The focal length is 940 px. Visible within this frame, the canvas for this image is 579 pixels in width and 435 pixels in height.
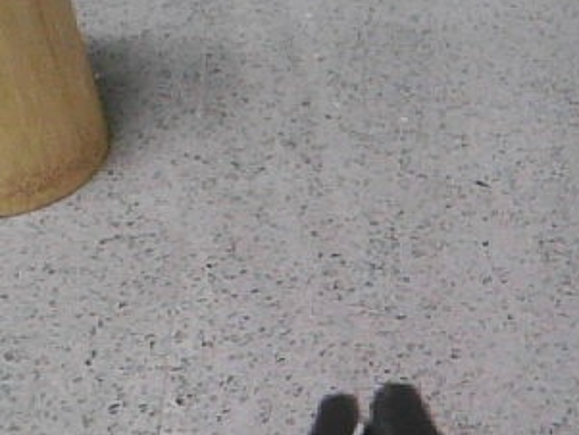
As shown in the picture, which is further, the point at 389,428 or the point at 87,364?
the point at 87,364

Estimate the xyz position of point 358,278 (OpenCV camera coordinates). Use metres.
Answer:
(0.026, 0.023, 0.359)

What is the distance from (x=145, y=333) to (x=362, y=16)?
213 millimetres

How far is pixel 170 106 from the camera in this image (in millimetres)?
437

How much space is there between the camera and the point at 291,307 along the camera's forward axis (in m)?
0.352

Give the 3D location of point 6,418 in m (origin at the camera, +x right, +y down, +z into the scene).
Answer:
(-0.094, 0.067, 0.329)

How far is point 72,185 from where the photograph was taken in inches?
15.72

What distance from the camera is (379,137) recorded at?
0.413 meters

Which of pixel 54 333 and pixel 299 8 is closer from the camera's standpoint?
pixel 54 333

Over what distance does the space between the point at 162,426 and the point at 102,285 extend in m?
0.068

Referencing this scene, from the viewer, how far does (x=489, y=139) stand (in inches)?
16.04

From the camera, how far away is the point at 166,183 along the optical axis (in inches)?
15.81

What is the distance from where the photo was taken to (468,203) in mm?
382

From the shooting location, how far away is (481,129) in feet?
1.354

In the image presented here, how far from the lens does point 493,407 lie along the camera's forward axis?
1.039 ft

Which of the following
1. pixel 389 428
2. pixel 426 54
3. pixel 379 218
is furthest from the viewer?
pixel 426 54

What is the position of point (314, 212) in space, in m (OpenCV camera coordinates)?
(0.010, -0.002, 0.385)

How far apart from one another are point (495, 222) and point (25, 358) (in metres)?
0.184

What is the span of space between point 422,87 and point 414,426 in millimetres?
348

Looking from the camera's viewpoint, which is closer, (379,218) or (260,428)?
(260,428)

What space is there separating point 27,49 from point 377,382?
172mm

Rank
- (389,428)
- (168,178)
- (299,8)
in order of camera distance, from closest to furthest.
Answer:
(389,428) → (168,178) → (299,8)

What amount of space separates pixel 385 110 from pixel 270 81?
5.8 cm
